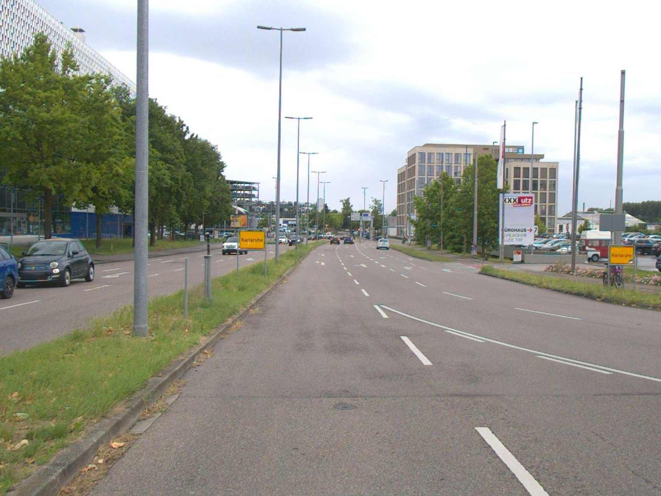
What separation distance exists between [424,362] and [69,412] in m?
4.94

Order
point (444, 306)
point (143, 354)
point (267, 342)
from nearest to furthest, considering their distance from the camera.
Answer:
1. point (143, 354)
2. point (267, 342)
3. point (444, 306)

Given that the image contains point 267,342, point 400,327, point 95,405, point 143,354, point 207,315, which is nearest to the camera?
point 95,405

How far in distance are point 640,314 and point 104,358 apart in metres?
14.9

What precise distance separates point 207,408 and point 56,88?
44975mm

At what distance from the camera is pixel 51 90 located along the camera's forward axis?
46189 millimetres

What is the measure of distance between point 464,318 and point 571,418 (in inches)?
360

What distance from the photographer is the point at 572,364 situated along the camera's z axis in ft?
30.4

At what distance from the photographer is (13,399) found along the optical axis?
5.87m

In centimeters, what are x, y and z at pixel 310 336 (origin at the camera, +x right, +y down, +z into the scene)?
(-33, 143, 1149)

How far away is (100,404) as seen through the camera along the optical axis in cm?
563

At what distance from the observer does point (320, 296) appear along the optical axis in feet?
65.7

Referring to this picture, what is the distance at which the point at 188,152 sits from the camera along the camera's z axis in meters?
76.6

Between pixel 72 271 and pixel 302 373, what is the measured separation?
16.5 m

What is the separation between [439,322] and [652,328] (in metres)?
4.52

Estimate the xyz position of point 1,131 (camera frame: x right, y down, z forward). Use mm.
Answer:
(-22273, -7502, 46416)

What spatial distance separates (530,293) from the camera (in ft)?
85.6

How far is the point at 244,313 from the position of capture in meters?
13.8

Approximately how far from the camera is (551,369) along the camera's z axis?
28.8 ft

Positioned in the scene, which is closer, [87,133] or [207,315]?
[207,315]

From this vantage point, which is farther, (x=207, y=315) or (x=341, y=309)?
(x=341, y=309)

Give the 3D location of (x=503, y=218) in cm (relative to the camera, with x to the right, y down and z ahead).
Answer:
(1452, -237, 5679)

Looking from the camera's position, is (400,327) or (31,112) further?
(31,112)
